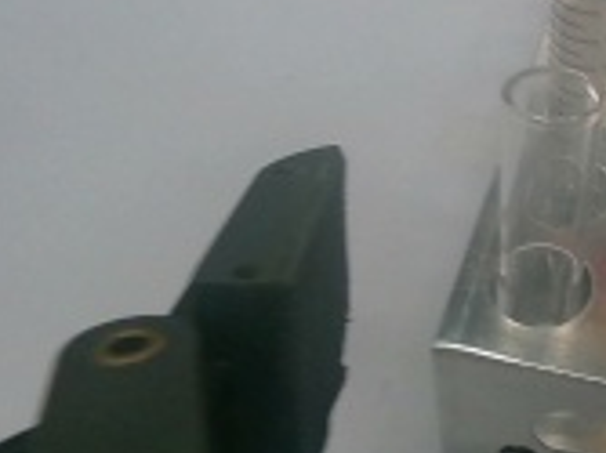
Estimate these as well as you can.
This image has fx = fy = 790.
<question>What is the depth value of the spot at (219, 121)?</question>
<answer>29.1cm</answer>
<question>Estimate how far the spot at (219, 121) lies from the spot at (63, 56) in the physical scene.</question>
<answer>8.0cm</answer>
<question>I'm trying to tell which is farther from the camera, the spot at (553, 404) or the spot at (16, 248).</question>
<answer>the spot at (16, 248)</answer>
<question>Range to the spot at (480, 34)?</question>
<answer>30.1cm</answer>
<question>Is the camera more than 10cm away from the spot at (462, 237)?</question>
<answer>yes</answer>
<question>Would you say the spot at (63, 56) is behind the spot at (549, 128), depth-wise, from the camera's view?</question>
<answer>yes</answer>
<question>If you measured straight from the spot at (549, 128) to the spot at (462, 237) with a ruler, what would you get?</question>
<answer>12.9cm</answer>
